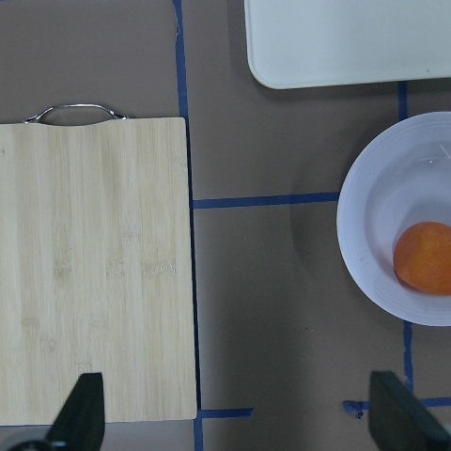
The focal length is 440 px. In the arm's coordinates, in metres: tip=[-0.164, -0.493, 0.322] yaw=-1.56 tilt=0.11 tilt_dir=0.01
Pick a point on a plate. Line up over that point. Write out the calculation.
Plate: pixel (428, 169)
Where the gripper would land: (212, 277)
Offset right in the image ≈ 0.235 m
Offset up in the image ≈ 0.114 m
Image right, in the arm's axes = (cos(yaw), sin(yaw)) = (cos(-1.56), sin(-1.56)) = (0.011, -1.000)
Image up, in the arm's axes = (-sin(yaw), cos(yaw)) = (1.000, 0.011)
Move = offset right × image right + offset up × image up = 0.235 × (0.011, -1.000) + 0.114 × (1.000, 0.011) = (0.117, -0.234) m
Goal = tip + move = (-0.164, -0.493) + (0.117, -0.234) = (-0.047, -0.727) m
Length of the move = √(0.117² + (-0.234)²) = 0.262 m
Lined up before the move (within 0.02 m)? 0.262 ≥ 0.02, so no
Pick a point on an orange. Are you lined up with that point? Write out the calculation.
Orange: pixel (435, 257)
Where the gripper would land: (212, 277)
Offset right in the image ≈ 0.215 m
Offset up in the image ≈ 0.023 m
Image right, in the arm's axes = (cos(yaw), sin(yaw)) = (cos(-1.56), sin(-1.56)) = (0.011, -1.000)
Image up, in the arm's axes = (-sin(yaw), cos(yaw)) = (1.000, 0.011)
Move = offset right × image right + offset up × image up = 0.215 × (0.011, -1.000) + 0.023 × (1.000, 0.011) = (0.025, -0.215) m
Goal = tip + move = (-0.164, -0.493) + (0.025, -0.215) = (-0.139, -0.708) m
Length of the move = √(0.025² + (-0.215)²) = 0.216 m
Lined up (within 0.02 m)? 0.216 ≥ 0.02, so no
